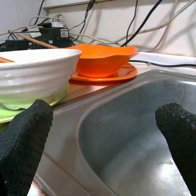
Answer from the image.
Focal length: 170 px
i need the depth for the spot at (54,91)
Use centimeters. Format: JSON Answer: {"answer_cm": 20.7}
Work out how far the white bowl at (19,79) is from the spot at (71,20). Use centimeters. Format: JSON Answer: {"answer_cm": 67.7}
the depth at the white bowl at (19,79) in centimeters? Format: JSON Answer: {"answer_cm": 16.0}
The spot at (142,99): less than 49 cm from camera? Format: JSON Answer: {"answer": true}
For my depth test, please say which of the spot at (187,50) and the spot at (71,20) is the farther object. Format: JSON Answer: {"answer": "spot at (71,20)"}
